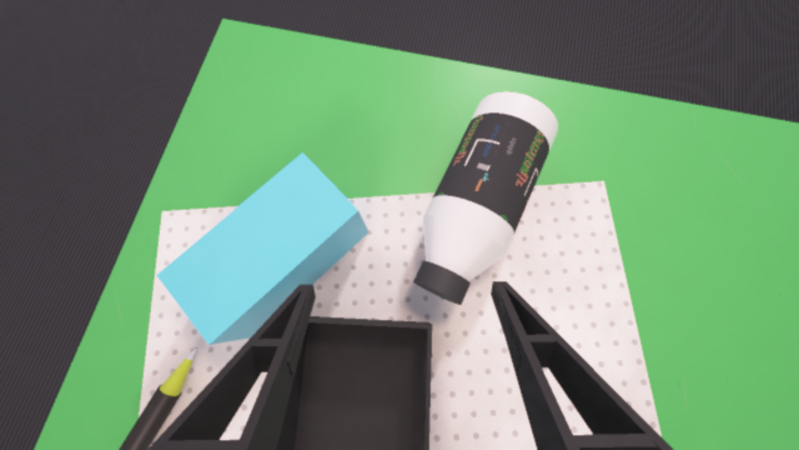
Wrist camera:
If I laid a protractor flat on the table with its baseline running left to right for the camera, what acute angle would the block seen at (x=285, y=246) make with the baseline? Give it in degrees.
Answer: 44 degrees
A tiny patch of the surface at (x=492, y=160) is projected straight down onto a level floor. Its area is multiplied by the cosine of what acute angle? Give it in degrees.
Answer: 9 degrees
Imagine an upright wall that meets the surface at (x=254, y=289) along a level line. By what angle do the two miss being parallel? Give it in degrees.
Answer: 90 degrees
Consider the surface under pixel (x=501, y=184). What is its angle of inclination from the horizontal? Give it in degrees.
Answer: 12 degrees
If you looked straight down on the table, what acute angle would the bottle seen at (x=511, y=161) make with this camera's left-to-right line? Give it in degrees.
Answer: 64 degrees
